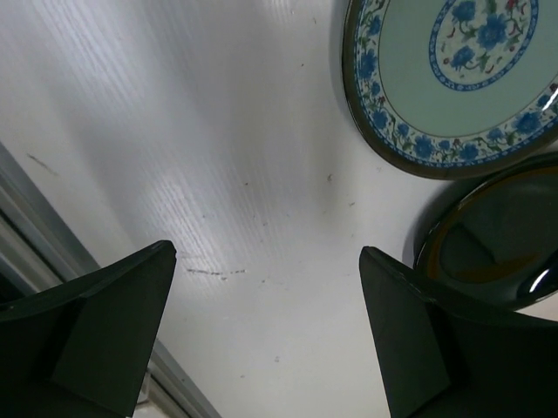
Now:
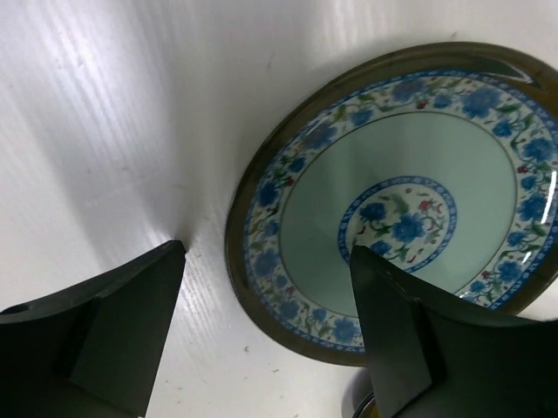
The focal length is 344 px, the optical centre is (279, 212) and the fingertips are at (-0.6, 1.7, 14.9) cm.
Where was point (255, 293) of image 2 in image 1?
[357, 93]
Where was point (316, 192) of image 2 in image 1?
out of view
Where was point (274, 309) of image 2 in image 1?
[369, 115]
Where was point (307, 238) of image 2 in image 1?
[403, 41]
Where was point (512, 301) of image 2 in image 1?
out of view
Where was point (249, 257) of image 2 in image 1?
[356, 52]
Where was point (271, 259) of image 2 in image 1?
[370, 62]
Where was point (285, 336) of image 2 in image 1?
[377, 143]
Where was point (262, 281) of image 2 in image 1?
[362, 84]
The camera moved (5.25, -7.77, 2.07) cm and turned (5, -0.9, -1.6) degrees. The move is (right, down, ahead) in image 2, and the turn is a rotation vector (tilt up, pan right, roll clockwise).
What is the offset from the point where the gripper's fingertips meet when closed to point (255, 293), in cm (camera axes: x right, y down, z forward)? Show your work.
In image 1: (357, 93)
Lens distortion: small
Without the rotation = (357, 93) rotated by (-5, 0.9, 1.6) degrees = (363, 128)
Parallax in y = 128 - 293 = -165 px
Pixels from centre = 128 - 212 = -84 px
Depth = (focal length × move down - pixels from centre × move ahead) / parallax = (344 × (-7.77) - (-84) × 2.07) / (-165) = (-2672.88 - (-173.88)) / (-165) = -2499 / (-165) = 15.1 cm
Right of the camera = (x - centre x) × depth / focal length = (255 - 279) × 15.1 / 344 = -1.1 cm
Down from the camera = (y - centre y) × depth / focal length = (293 - 212) × 15.1 / 344 = 3.6 cm
From the fingertips = (right, down, depth) - fingertips = (-1.1, 3.6, 15.1) - (-0.6, 1.7, 14.9) = (-0.5, 1.9, 0.2) cm
If I closed now, would that point be between the fingertips? maybe
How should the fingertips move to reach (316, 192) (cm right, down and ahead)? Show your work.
In image 1: out of view, so can't triangulate
Depth ≈ 13.8 cm
Right of the camera = (x - centre x) × depth / focal length = (316 - 279) × 13.8 / 344 = 1.5 cm
Down from the camera = (y - centre y) × depth / focal length = (192 - 212) × 13.8 / 344 = -0.8 cm
From the fingertips = (right, down, depth) - fingertips = (1.5, -0.8, 13.8) - (-0.6, 1.7, 14.9) = (2.1, -2.5, -1.1) cm
If I closed now, would that point be between the fingertips? no
